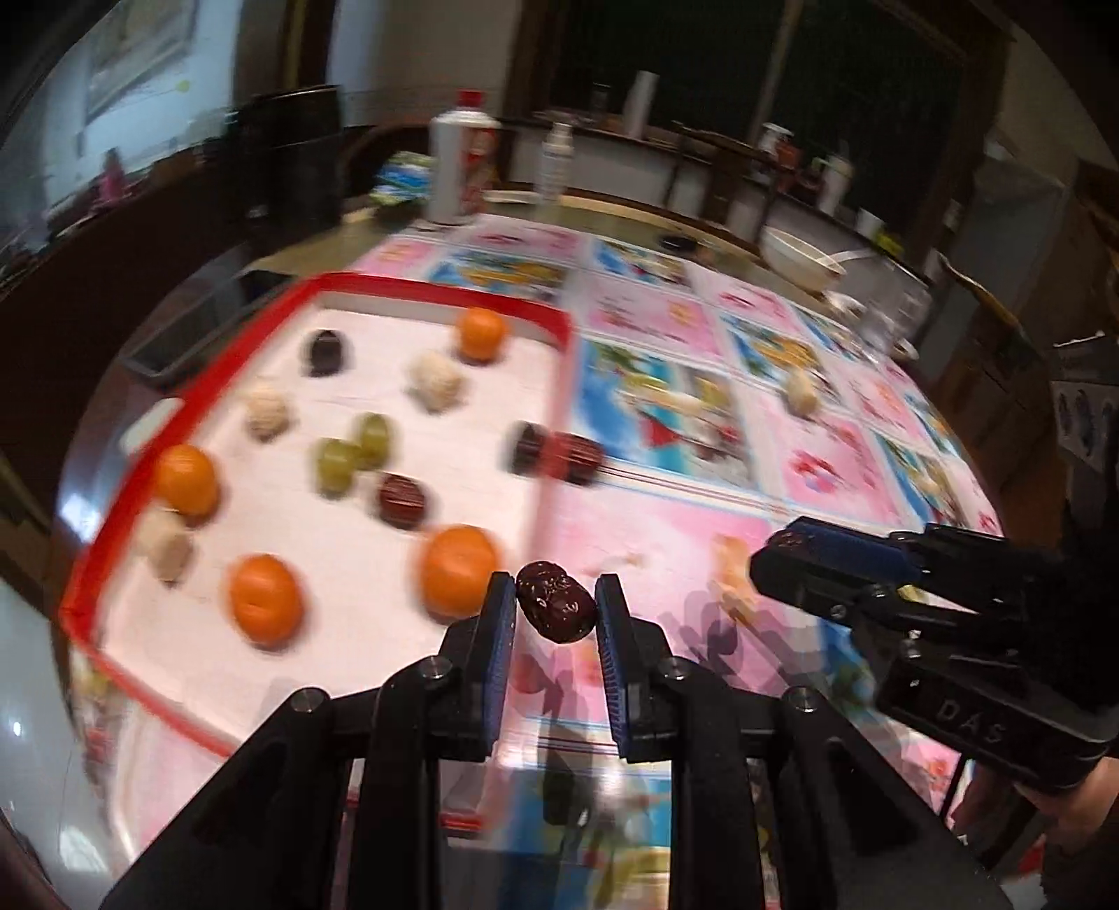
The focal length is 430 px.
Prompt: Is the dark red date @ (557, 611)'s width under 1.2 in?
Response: Yes.

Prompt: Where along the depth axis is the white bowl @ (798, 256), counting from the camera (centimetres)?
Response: Around 63.1 cm.

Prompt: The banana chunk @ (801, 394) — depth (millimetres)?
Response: Around 307 mm.

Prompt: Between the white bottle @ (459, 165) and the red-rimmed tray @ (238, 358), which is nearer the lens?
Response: The red-rimmed tray.

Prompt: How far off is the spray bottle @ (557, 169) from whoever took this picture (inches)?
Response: Around 23.7 in.

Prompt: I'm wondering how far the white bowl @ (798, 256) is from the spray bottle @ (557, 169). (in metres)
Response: Around 0.461 m.

